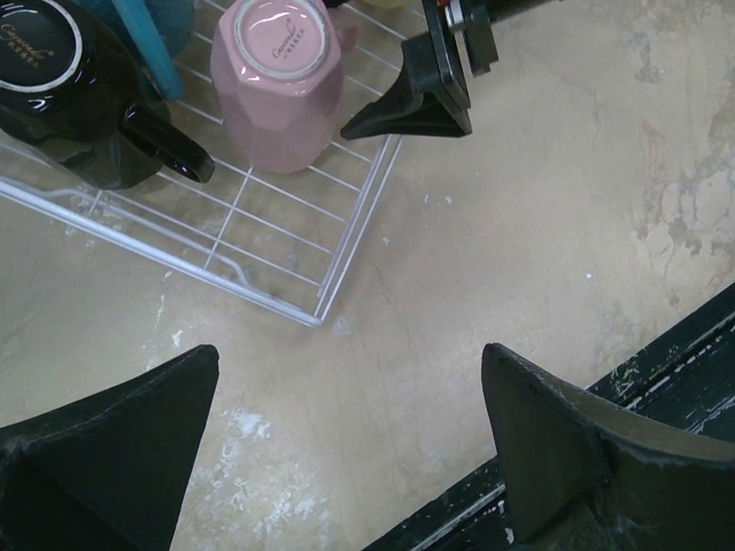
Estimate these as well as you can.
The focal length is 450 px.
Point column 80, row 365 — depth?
34.2 centimetres.
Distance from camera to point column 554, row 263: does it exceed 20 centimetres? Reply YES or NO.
YES
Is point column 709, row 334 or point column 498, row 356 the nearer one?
Closer: point column 498, row 356
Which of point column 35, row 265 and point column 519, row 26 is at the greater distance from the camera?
Probably point column 519, row 26.
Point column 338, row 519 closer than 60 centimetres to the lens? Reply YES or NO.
YES
